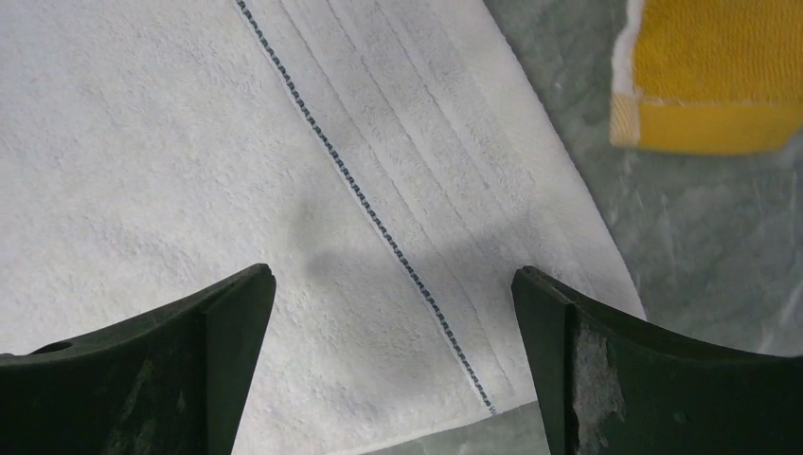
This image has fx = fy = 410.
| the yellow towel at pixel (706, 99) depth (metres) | 0.114 |
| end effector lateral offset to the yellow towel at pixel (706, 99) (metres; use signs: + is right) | 0.089 |
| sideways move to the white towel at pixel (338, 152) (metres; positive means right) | -0.021 |
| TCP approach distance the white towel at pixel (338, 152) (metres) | 0.039 |
